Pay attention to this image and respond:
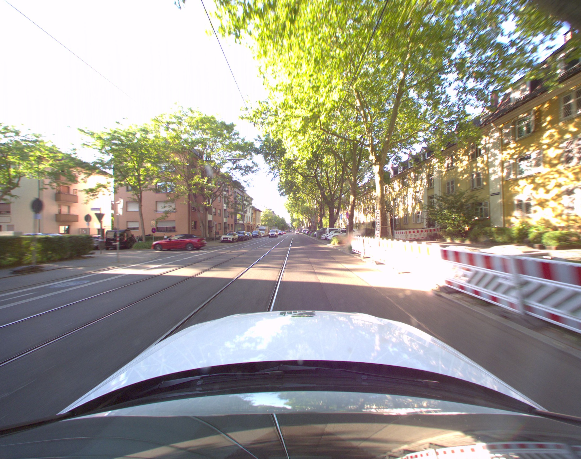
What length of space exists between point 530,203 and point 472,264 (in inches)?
711

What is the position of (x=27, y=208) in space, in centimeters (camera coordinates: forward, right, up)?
(2884, -3548, 255)

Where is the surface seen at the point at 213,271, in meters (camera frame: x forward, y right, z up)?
(8.33, -3.09, -1.63)

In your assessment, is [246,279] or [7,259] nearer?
[246,279]

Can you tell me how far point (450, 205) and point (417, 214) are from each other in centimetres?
1183

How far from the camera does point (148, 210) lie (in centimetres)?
3163

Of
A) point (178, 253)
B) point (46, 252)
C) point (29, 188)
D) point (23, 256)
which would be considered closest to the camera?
point (23, 256)

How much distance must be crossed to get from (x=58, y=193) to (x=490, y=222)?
2040 inches

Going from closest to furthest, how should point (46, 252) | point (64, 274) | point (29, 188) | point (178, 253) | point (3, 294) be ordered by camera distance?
point (3, 294)
point (64, 274)
point (46, 252)
point (178, 253)
point (29, 188)

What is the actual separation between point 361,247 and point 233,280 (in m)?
7.62

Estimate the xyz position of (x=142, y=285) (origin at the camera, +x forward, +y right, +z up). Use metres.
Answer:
(6.35, -4.45, -1.65)

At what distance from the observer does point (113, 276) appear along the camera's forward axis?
790 cm

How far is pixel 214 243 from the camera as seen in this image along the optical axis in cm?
2795

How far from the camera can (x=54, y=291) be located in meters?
6.00

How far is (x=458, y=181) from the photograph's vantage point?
924 inches

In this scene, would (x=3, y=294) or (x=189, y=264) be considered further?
(x=189, y=264)

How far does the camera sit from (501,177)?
58.9ft

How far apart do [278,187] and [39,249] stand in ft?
129

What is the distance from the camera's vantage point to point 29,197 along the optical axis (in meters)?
28.8

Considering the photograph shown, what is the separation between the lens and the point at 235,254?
14559 mm

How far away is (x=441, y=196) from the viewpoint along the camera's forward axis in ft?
70.9

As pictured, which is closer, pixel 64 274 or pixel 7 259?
pixel 64 274

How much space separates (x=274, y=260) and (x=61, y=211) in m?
38.1
